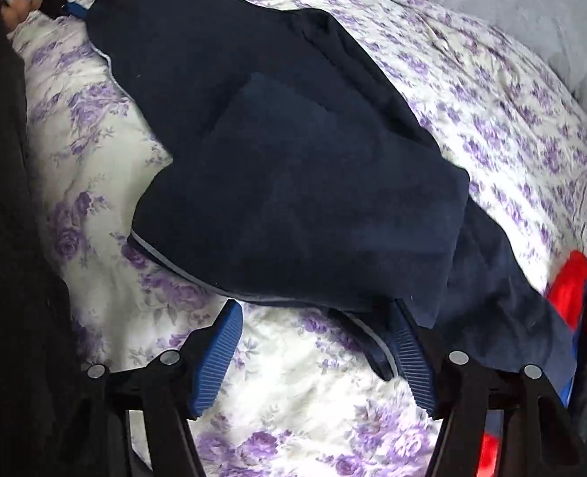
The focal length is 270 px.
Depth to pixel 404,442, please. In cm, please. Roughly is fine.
About 12 cm from the camera.
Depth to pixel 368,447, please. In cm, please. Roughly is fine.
About 12 cm from the camera.
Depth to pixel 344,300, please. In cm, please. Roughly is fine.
About 13 cm from the camera.
